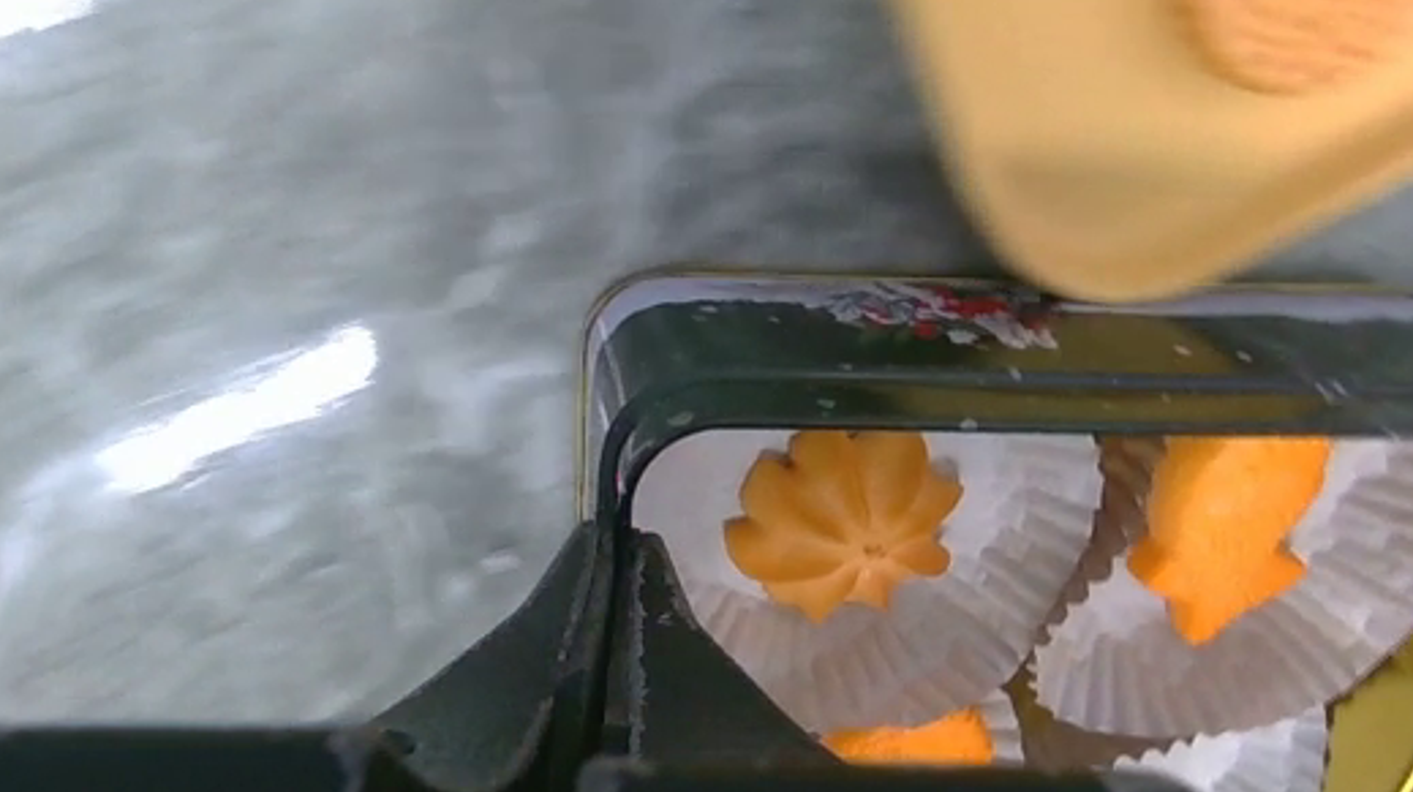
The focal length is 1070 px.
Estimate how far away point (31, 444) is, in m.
0.179
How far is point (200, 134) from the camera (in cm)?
16.0
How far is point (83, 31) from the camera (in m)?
0.151
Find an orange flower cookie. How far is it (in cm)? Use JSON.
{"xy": [842, 518], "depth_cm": 19.1}
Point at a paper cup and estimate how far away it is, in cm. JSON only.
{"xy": [1114, 673], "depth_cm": 20.9}
